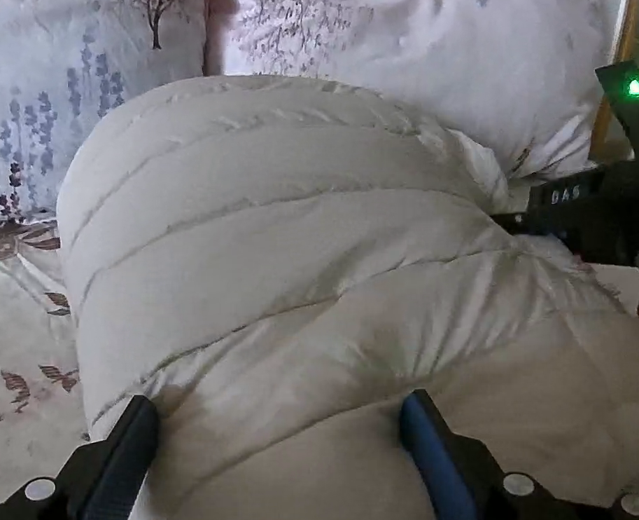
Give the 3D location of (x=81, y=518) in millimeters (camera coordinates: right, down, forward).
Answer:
(-43, 48, 60)

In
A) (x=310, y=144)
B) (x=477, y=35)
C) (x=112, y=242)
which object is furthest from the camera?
(x=477, y=35)

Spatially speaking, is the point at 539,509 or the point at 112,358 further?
the point at 112,358

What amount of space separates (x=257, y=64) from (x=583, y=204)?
0.903ft

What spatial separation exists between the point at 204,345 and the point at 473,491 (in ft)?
0.26

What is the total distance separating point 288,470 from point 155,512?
1.45 inches

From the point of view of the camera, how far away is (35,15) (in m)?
0.22

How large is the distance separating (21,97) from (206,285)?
25.4 cm

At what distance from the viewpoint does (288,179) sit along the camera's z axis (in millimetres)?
157

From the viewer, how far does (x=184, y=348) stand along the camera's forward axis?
11.5cm

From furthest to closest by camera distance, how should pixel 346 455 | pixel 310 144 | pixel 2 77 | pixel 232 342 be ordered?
pixel 2 77
pixel 310 144
pixel 232 342
pixel 346 455

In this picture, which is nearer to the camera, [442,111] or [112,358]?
[112,358]

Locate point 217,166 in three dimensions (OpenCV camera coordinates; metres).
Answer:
(-0.038, -0.036, 0.157)

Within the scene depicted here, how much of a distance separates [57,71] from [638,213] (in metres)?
0.38

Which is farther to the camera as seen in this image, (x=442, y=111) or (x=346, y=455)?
(x=442, y=111)

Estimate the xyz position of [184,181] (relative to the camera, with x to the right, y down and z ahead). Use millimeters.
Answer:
(-50, -30, 153)

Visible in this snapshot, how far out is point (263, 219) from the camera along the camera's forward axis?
143 mm

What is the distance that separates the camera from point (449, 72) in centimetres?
39.0

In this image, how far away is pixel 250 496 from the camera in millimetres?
88

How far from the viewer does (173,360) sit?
113 millimetres

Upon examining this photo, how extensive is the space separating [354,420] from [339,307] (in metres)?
0.04

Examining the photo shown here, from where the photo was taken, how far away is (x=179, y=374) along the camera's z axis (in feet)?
0.36

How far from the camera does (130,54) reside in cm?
27.8
